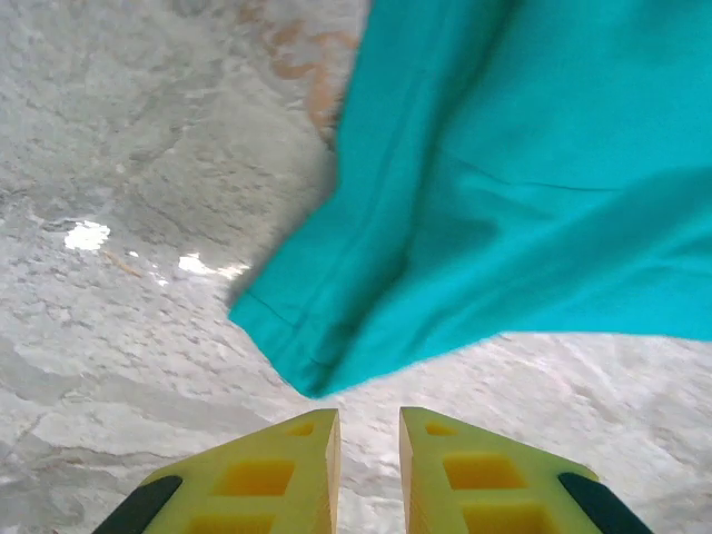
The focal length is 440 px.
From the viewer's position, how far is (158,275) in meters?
0.115

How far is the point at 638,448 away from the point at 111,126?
26.7cm

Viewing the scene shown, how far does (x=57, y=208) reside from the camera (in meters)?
0.102

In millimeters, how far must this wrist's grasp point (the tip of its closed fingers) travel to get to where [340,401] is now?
63

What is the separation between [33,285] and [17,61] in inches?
2.05

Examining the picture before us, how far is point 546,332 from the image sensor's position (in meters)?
0.162

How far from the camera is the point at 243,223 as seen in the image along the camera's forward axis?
115mm

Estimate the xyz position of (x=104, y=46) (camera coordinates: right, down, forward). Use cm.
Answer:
(-5.3, -4.6, 9.0)

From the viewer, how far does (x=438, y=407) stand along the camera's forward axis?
169mm

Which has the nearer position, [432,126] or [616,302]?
[432,126]

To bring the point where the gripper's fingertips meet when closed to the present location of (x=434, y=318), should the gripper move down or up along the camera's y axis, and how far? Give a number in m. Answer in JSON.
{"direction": "up", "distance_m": 0.019}

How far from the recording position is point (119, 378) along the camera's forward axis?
0.416 ft

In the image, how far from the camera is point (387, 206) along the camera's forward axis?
0.385ft

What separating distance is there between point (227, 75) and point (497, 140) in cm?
6.7

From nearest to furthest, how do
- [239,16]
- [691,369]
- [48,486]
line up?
[239,16] < [48,486] < [691,369]

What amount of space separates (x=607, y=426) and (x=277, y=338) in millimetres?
171

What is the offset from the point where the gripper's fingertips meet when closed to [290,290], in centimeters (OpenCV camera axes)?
(-2.1, -2.8, 3.0)

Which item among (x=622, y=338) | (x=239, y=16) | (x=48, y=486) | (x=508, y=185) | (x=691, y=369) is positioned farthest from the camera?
(x=691, y=369)

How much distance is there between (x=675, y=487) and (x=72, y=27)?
347mm

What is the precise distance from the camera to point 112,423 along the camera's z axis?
0.134 meters

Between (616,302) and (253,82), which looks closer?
(253,82)

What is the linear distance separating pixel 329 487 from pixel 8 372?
102mm

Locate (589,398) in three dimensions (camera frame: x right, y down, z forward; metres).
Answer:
(0.101, 0.058, 0.191)

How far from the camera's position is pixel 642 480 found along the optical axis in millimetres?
240

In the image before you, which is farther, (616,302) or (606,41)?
(616,302)

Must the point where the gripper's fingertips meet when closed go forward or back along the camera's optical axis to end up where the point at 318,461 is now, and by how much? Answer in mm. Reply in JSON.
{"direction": "back", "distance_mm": 25}

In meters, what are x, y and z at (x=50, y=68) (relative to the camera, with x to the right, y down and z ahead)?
(-0.064, -0.041, 0.089)
